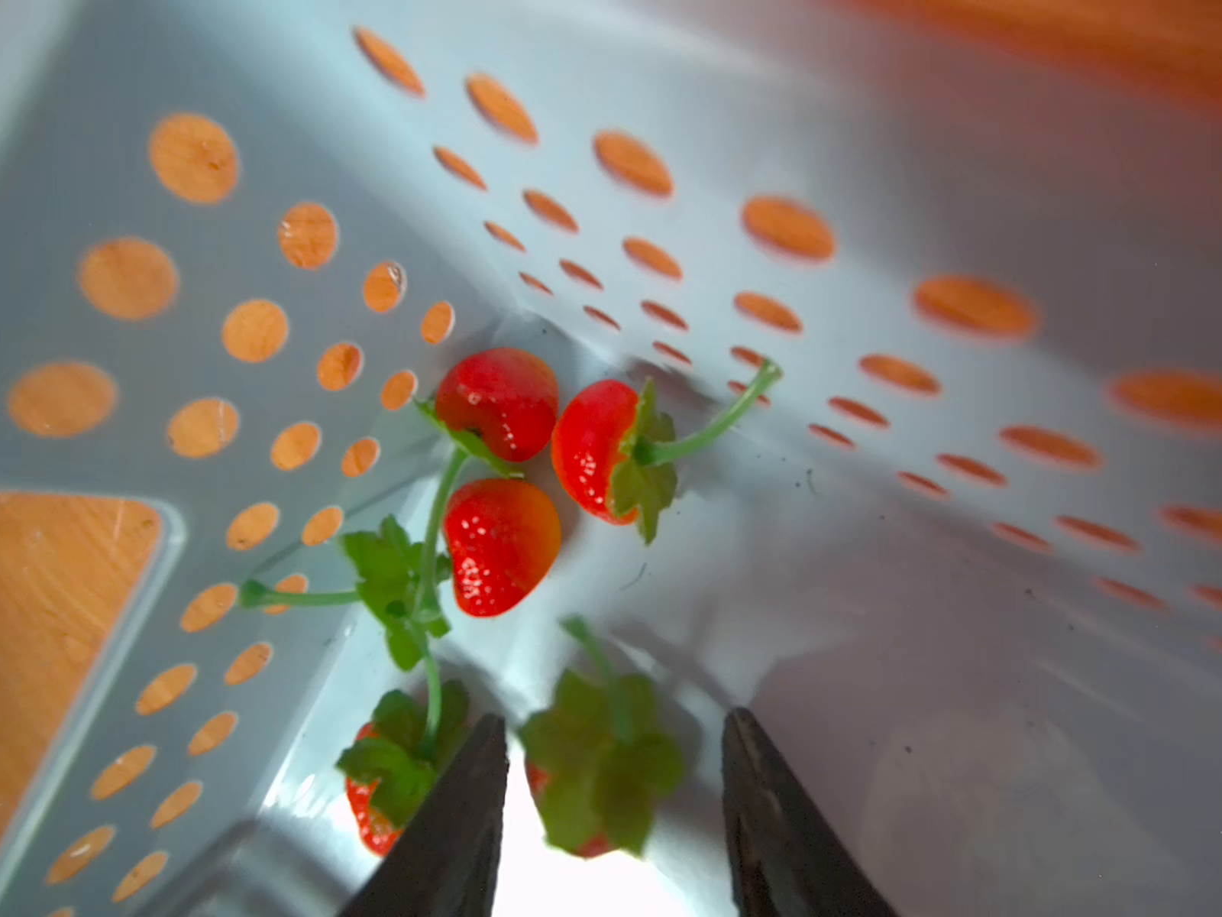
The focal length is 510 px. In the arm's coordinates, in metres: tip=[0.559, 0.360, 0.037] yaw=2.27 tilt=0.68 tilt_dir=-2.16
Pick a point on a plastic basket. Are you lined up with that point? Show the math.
Plastic basket: pixel (1011, 568)
Spot straight below the gripper: (633, 722)
Offset right in the image ~ 0.071 m
Offset up in the image ~ 0.030 m
Image right, in the arm's axes = (cos(yaw), sin(yaw)) = (cos(2.27), sin(2.27)) = (-0.644, 0.765)
Image up, in the arm's axes = (-sin(yaw), cos(yaw)) = (-0.765, -0.644)
Move = offset right * image right + offset up * image up = 0.071 * (-0.644, 0.765) + 0.030 * (-0.765, -0.644) = (-0.069, 0.035) m
Target = tip + move = (0.559, 0.360) + (-0.069, 0.035) = (0.490, 0.395) m
Distance to move = sqrt((-0.069)**2 + 0.035**2) = 0.077 m
Lined up (within 0.02 m)? 0.077 >= 0.02, so no
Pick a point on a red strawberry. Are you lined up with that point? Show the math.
Red strawberry: pixel (502, 523)
Spot straight below the gripper: (633, 722)
Offset right in the image ~ -0.023 m
Offset up in the image ~ 0.038 m
Image right, in the arm's axes = (cos(yaw), sin(yaw)) = (cos(2.27), sin(2.27)) = (-0.644, 0.765)
Image up, in the arm's axes = (-sin(yaw), cos(yaw)) = (-0.765, -0.644)
Move = offset right * image right + offset up * image up = -0.023 * (-0.644, 0.765) + 0.038 * (-0.765, -0.644) = (-0.014, -0.042) m
Target = tip + move = (0.559, 0.360) + (-0.014, -0.042) = (0.545, 0.318) m
Distance to move = sqrt((-0.014)**2 + (-0.042)**2) = 0.044 m
Lined up (within 0.02 m)? 0.044 >= 0.02, so no
